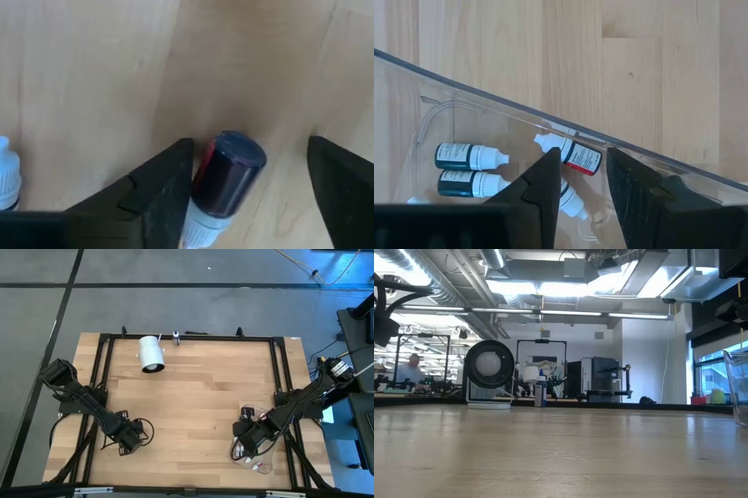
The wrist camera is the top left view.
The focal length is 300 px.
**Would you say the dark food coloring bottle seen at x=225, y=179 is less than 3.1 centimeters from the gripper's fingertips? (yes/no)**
yes

